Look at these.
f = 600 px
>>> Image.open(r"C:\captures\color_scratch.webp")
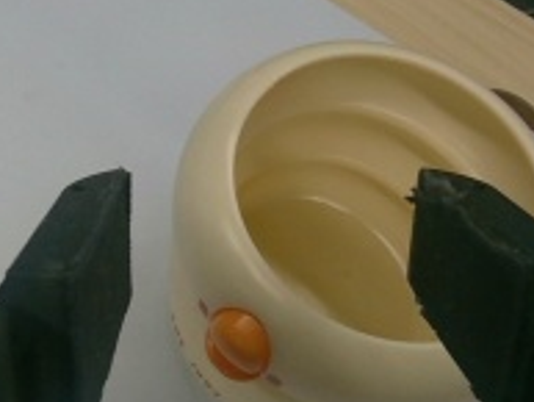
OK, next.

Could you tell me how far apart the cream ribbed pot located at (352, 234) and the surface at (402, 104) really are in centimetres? 5.3 cm
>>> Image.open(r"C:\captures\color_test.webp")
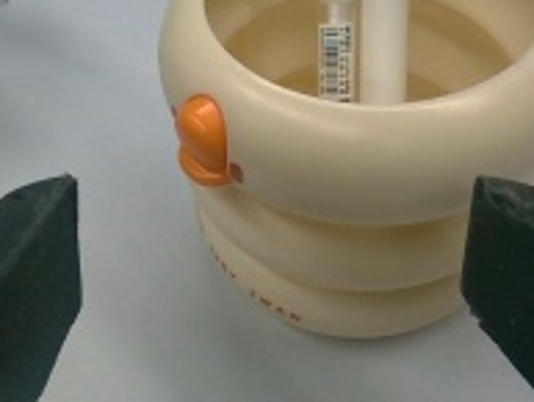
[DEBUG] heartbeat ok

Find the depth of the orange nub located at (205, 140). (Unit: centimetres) 12.8 cm
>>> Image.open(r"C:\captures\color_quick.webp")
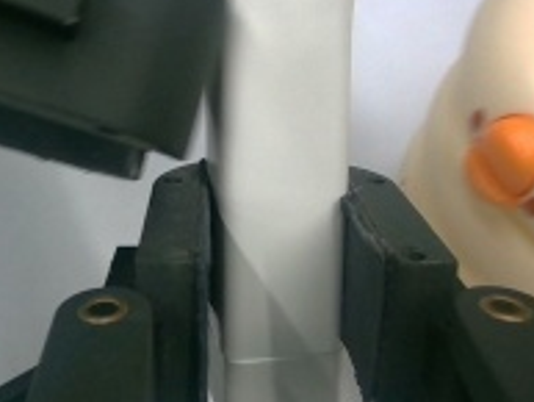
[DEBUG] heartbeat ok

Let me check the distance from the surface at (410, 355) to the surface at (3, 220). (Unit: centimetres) 17.5 cm
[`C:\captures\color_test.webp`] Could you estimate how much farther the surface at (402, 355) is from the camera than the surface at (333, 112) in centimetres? 7.3 cm
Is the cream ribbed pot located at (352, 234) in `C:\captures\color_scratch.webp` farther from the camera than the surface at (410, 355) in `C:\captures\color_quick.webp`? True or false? true
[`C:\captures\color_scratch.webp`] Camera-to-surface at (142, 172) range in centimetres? 24.7 cm
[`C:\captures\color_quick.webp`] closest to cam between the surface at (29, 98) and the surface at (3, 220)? the surface at (29, 98)
